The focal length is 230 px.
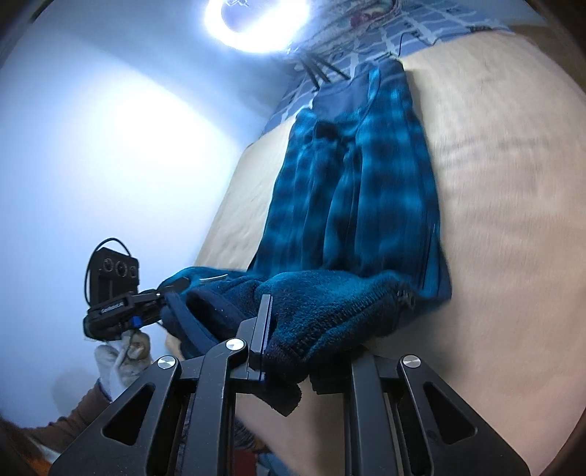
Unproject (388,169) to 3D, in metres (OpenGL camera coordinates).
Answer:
(0.114, 0.084, -0.231)

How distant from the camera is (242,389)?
0.068 m

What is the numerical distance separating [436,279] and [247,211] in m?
0.434

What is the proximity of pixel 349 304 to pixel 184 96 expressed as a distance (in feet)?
2.766

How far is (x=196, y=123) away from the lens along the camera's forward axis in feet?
2.103

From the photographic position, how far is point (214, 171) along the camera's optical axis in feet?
2.259

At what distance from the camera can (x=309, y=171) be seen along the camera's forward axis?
326mm

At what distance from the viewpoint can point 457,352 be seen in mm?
130

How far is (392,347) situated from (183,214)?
63.3 cm

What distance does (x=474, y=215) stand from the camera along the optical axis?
162 mm

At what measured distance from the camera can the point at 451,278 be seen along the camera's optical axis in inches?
6.35

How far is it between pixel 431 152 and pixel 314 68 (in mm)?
435

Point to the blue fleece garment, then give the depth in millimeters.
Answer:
(366, 182), 240 millimeters

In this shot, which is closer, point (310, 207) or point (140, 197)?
point (310, 207)

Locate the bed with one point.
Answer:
(513, 219)

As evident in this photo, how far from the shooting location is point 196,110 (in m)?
0.637

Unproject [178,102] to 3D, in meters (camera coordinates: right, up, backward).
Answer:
(-0.375, 0.480, -0.595)

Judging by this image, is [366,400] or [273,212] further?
[273,212]

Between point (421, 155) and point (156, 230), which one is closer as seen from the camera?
point (421, 155)
